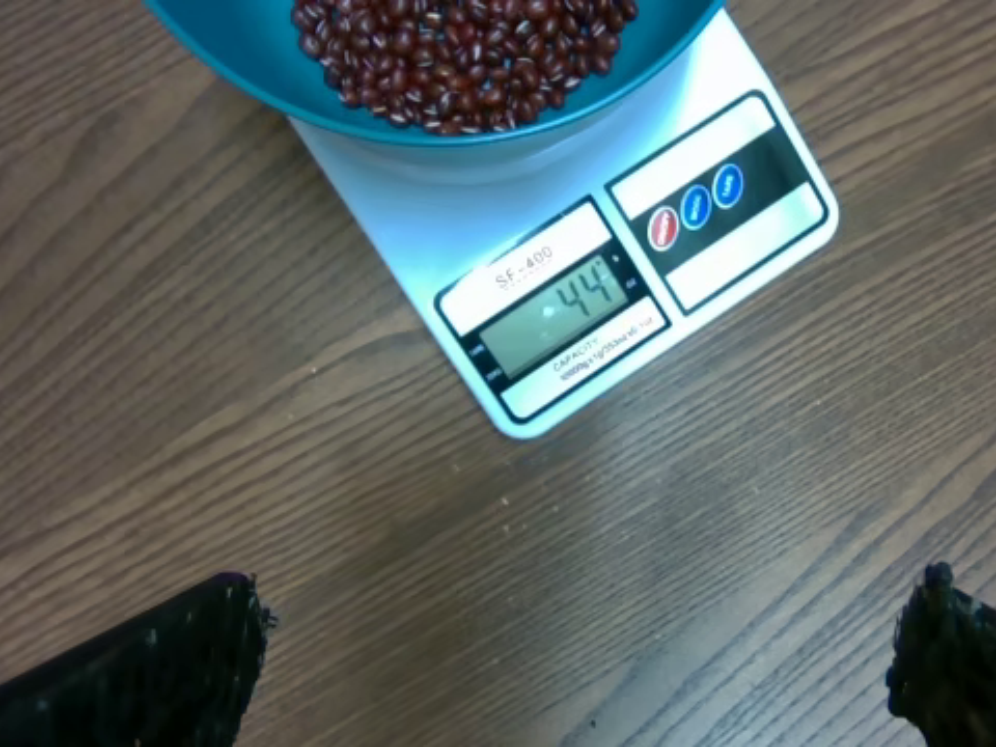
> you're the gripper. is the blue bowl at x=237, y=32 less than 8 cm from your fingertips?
No.
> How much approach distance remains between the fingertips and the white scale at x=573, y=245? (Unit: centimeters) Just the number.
16.7
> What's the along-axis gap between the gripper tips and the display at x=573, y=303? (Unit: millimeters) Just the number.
162
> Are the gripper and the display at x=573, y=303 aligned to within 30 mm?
Yes.
